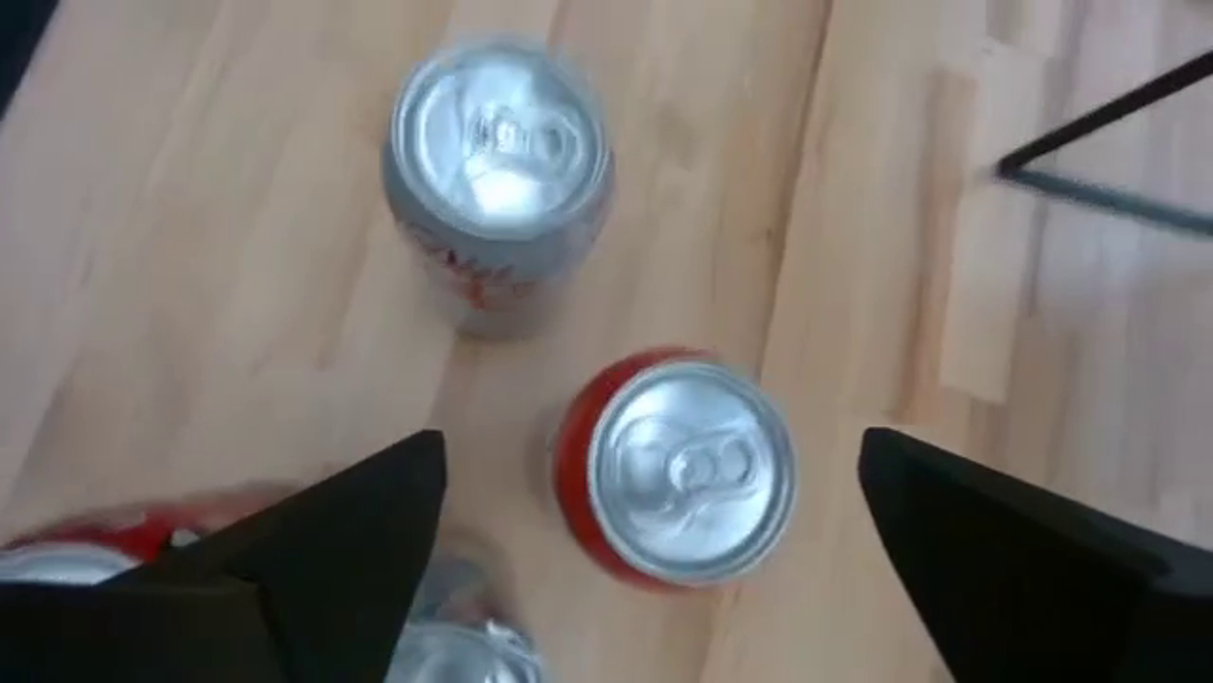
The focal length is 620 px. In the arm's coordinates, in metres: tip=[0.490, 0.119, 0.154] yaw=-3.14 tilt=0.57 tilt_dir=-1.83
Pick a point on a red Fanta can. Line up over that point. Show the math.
Red Fanta can: at (687, 473)
Where the gripper would land: (623, 454)
Gap right in the image ≈ 0.015 m
Gap up in the image ≈ -0.004 m
Image right, in the arm's axes = (cos(yaw), sin(yaw)) = (cos(-3.14), sin(-3.14)) = (-1.000, -0.002)
Image up, in the arm's axes = (-sin(yaw), cos(yaw)) = (0.002, -1.000)
Move = gap right * image right + gap up * image up = 0.015 * (-1.000, -0.002) + (-0.004) * (0.002, -1.000) = (-0.015, 0.004) m
Target = tip + move = (0.490, 0.119) + (-0.015, 0.004) = (0.475, 0.123) m
Length of the move = sqrt((-0.015)^2 + 0.004^2) = 0.016 m
Lined up to begin with (within 0.02 m)? 0.016 < 0.02, so yes
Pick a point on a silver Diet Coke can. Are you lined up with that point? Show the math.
Silver Diet Coke can: at (497, 162)
Where the gripper would land: (623, 454)
Gap right in the image ≈ -0.031 m
Gap up in the image ≈ 0.070 m
Image right, in the arm's axes = (cos(yaw), sin(yaw)) = (cos(-3.14), sin(-3.14)) = (-1.000, -0.002)
Image up, in the arm's axes = (-sin(yaw), cos(yaw)) = (0.002, -1.000)
Move = gap right * image right + gap up * image up = -0.031 * (-1.000, -0.002) + 0.070 * (0.002, -1.000) = (0.031, -0.070) m
Target = tip + move = (0.490, 0.119) + (0.031, -0.070) = (0.521, 0.049) m
Length of the move = sqrt(0.031^2 + (-0.070)^2) = 0.077 m
Lined up (within 0.02 m)? 0.077 >= 0.02, so no
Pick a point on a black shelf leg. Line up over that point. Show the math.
Black shelf leg: at (1119, 109)
Where the gripper would land: (623, 454)
Gap right in the image ≈ 0.241 m
Gap up in the image ≈ 0.155 m
Image right, in the arm's axes = (cos(yaw), sin(yaw)) = (cos(-3.14), sin(-3.14)) = (-1.000, -0.002)
Image up, in the arm's axes = (-sin(yaw), cos(yaw)) = (0.002, -1.000)
Move = gap right * image right + gap up * image up = 0.241 * (-1.000, -0.002) + 0.155 * (0.002, -1.000) = (-0.241, -0.155) m
Target = tip + move = (0.490, 0.119) + (-0.241, -0.155) = (0.249, -0.036) m
Length of the move = sqrt((-0.241)^2 + (-0.155)^2) = 0.287 m
Lined up to begin with (within 0.02 m)? 0.287 >= 0.02, so no
